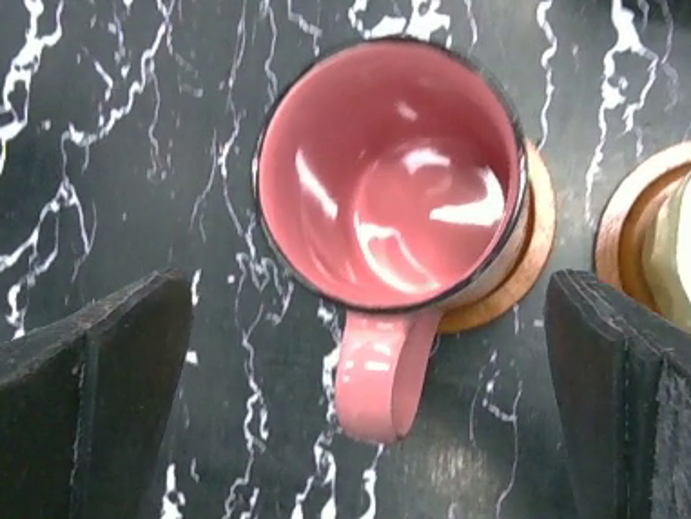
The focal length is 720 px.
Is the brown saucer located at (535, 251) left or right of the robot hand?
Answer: right
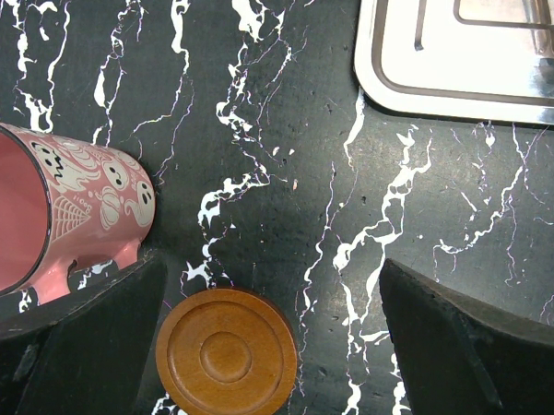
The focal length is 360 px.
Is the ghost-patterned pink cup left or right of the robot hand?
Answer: left
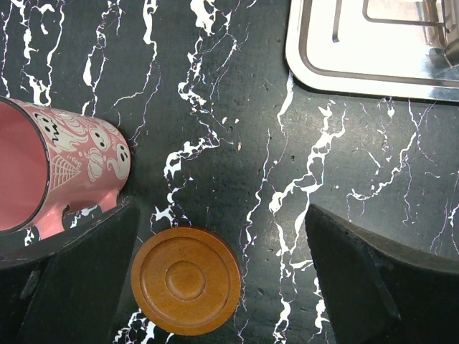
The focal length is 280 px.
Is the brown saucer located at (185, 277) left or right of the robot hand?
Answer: left
